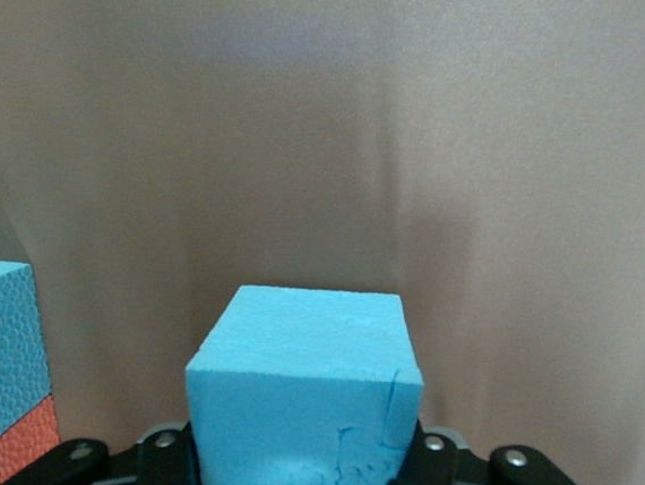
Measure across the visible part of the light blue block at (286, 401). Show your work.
Physical size ≈ 5.8 cm
Opposite edges: (189, 401), (419, 401)
Apparent size = 419 - 189 = 230 px
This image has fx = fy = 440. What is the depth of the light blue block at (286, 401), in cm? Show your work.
Depth = focal length · physical size / apparent size = 440 · 5.8 / 230 = 11.1 cm
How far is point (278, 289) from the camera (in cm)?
15.6
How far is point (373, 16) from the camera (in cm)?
14.0
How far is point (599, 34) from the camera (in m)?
0.14
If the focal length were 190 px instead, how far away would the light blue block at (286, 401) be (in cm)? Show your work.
Depth = focal length · physical size / apparent size = 190 · 5.8 / 230 = 4.8 cm
